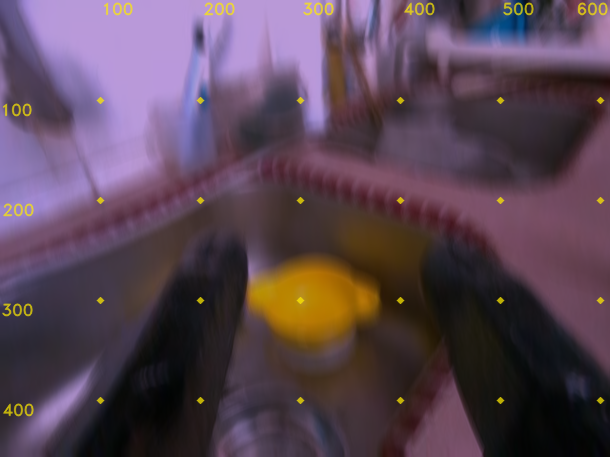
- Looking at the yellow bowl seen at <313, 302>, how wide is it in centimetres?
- 10.5 centimeters wide.
